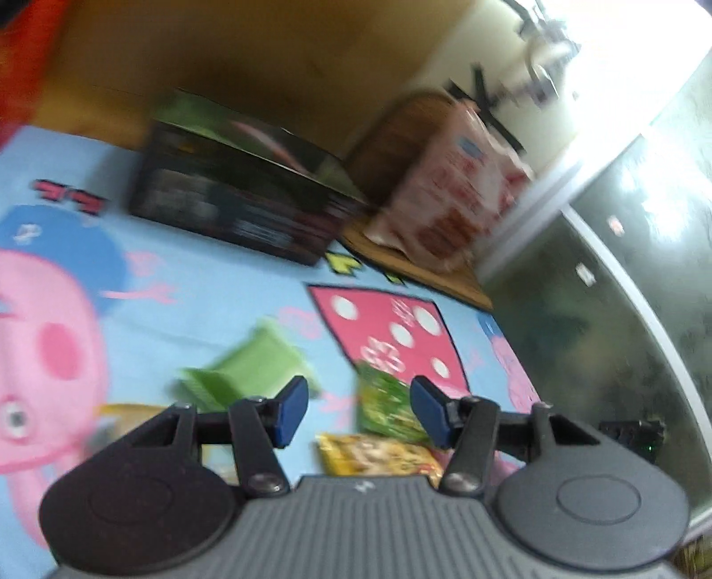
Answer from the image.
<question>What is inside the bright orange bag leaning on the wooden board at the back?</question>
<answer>That bag is pale pink with red print, not bright orange, and its contents can't be seen.</answer>
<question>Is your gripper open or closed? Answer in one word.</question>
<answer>Open</answer>
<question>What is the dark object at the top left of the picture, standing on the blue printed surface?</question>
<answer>It is a dark box with an open top.</answer>
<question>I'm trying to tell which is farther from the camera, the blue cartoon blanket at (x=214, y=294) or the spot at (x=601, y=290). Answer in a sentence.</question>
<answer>In this photo, of the blue cartoon blanket at (x=214, y=294) and the spot at (x=601, y=290), the more distant one is the spot at (x=601, y=290).</answer>
